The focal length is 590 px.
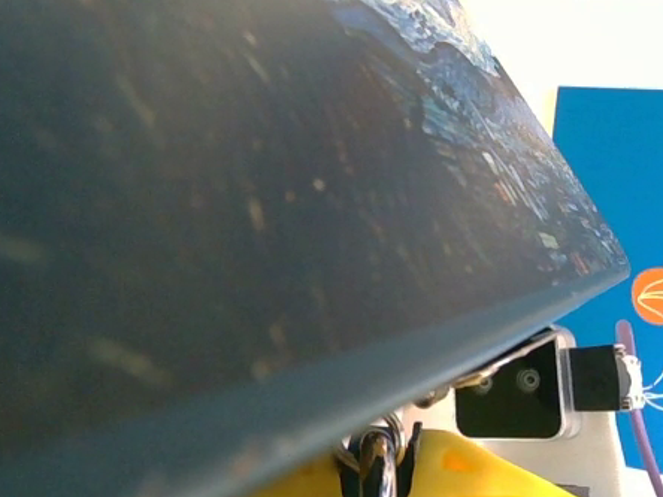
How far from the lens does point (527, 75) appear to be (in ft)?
2.23

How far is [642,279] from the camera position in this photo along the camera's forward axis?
2.038 ft

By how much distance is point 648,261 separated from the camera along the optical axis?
62.0cm

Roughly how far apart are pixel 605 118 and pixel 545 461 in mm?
549

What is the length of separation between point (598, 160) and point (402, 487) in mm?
656

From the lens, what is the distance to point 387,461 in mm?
75

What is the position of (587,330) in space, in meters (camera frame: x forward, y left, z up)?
(0.638, -0.287, -0.092)

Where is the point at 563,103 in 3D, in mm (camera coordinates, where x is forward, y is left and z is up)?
(663, -269, 168)

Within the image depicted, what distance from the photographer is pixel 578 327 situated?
642mm

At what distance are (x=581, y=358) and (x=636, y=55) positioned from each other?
565mm

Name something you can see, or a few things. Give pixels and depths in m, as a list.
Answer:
- padlock (380, 485): 0.073 m

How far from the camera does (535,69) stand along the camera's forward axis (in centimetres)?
67.7

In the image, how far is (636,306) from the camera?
62.1cm

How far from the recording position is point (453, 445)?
0.276 feet
